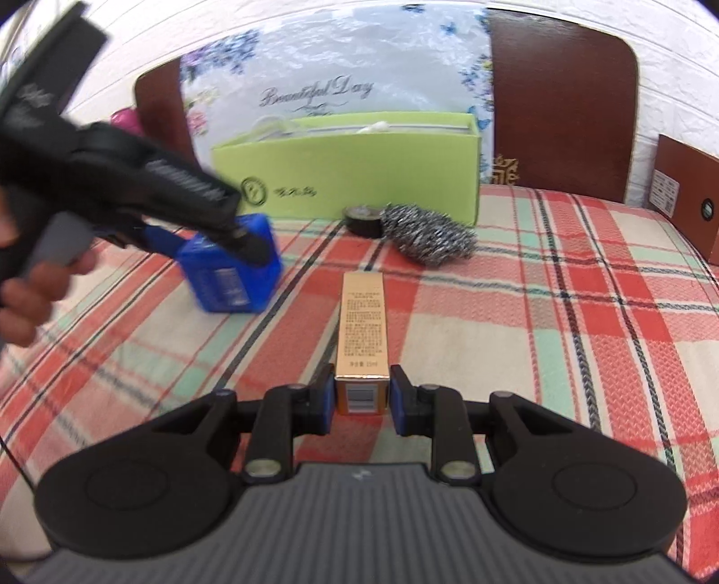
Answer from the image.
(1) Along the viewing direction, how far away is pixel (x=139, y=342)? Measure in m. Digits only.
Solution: 0.214
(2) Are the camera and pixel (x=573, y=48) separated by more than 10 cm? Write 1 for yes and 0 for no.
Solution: 1
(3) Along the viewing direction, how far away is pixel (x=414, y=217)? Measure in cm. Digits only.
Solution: 25.3
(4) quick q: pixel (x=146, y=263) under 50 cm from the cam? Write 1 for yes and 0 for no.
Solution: 1
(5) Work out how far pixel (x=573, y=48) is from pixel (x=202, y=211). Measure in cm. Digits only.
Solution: 45.6
